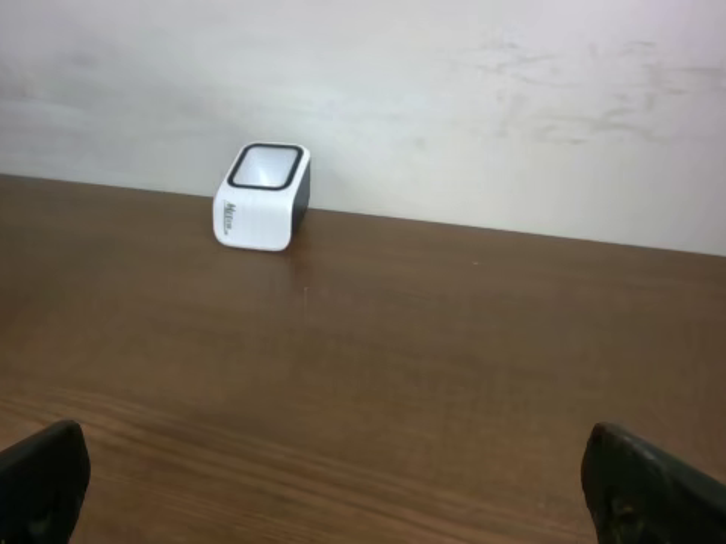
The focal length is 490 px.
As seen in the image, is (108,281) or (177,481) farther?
(108,281)

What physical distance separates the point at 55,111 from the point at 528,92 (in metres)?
0.626

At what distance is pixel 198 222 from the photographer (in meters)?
0.599

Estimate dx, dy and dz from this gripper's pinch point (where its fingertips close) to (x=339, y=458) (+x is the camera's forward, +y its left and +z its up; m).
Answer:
(0.208, 0.008, -0.081)

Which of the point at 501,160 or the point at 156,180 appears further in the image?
the point at 156,180

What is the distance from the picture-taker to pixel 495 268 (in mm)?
534

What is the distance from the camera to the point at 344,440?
31.5 cm

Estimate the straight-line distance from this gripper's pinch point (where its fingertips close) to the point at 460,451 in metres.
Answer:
0.243

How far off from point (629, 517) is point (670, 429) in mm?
310

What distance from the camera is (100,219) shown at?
596 mm

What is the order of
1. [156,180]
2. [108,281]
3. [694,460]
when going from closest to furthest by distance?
[694,460], [108,281], [156,180]

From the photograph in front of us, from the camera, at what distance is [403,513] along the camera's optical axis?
273 mm

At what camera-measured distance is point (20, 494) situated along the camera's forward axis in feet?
0.236

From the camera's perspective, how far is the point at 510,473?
302mm

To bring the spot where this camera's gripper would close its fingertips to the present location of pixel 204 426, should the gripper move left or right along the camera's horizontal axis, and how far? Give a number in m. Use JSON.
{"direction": "left", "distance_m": 0.098}

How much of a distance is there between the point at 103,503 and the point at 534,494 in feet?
0.803

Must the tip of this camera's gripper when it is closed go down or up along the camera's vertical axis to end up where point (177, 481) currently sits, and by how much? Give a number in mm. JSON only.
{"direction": "down", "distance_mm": 89}

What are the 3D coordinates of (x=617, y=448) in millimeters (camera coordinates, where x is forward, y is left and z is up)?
(87, -44, -30)

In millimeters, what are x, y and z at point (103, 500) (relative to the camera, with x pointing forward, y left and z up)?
(265, 146, -129)

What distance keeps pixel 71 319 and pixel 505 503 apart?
0.370 m

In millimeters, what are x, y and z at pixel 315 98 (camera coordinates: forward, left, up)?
(584, 58, 207)

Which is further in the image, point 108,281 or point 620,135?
point 620,135

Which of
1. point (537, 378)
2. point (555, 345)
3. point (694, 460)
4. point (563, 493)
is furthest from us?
point (555, 345)

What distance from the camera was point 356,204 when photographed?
64.0 centimetres

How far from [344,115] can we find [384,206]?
124 millimetres

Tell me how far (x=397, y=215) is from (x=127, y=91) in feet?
1.284

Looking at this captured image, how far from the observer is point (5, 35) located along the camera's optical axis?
620mm
